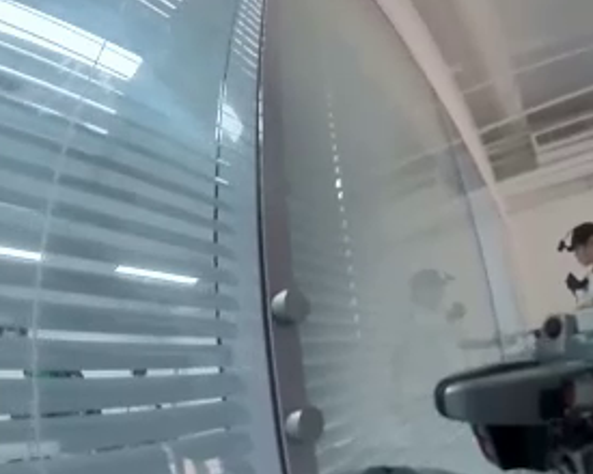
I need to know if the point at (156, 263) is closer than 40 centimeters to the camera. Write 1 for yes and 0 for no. 1
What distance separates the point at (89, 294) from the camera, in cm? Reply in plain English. In this image, the depth of the point at (89, 294) is roughly 19.3 centimeters.
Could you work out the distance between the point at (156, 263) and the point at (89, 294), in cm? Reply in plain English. A straight line from the point at (156, 263) to the point at (89, 294) would be 5.1 centimeters long.
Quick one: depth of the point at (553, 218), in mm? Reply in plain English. The depth of the point at (553, 218) is 2675 millimeters.
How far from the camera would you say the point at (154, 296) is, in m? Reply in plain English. Measured from the camera, the point at (154, 296) is 0.222 meters away.
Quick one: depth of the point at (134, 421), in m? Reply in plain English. The depth of the point at (134, 421) is 0.177 meters.
